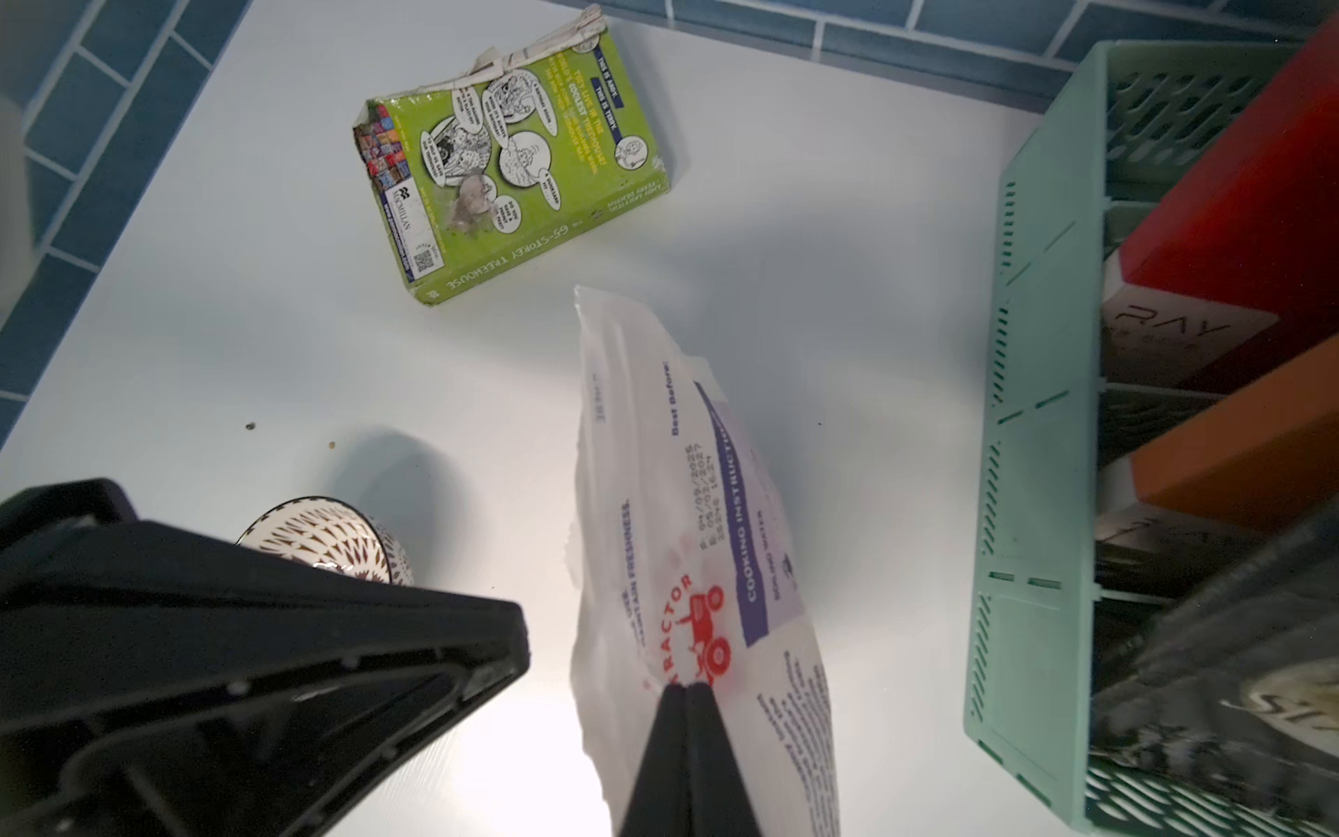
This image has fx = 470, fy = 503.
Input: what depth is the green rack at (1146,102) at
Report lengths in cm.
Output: Roughly 25.1 cm.
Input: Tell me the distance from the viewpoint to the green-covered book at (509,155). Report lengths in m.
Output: The camera is 0.317 m from the green-covered book at (509,155).
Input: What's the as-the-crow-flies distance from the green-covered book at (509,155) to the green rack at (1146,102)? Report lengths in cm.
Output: That's roughly 36.9 cm.
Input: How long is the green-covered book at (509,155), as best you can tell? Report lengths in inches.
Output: Somewhere around 7.3 in.
